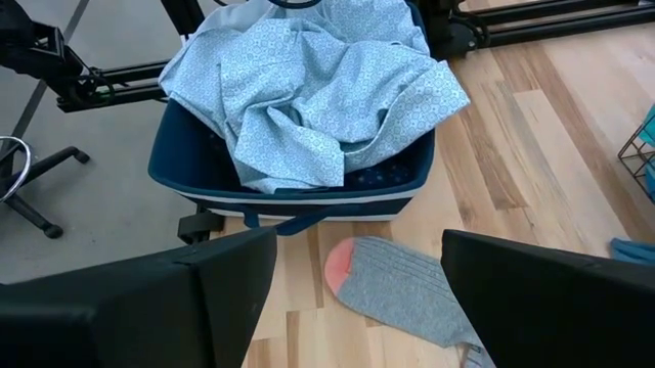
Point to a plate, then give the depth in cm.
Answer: Not visible.
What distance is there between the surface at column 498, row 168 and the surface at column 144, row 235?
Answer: 140.4 cm.
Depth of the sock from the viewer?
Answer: 37.0 cm.
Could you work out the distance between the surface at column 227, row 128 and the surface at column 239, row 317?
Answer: 30.8 cm.
